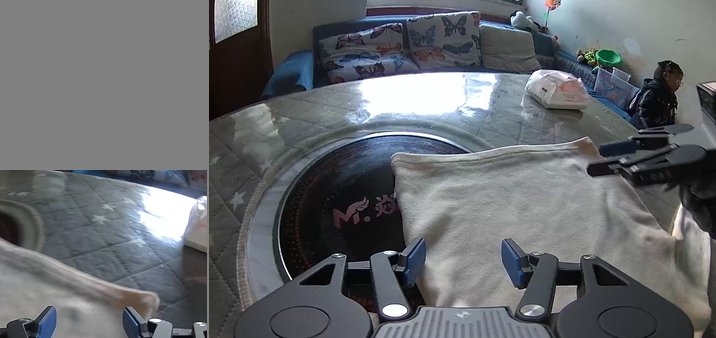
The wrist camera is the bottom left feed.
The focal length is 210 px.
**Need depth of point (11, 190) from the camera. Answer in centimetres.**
39.3 cm

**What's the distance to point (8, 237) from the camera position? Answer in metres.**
0.274 m

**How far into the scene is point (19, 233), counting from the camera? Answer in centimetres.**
28.3 cm

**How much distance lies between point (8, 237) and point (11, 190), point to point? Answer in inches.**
6.8 in

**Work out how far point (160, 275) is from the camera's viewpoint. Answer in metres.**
0.239 m

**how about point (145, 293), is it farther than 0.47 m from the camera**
no

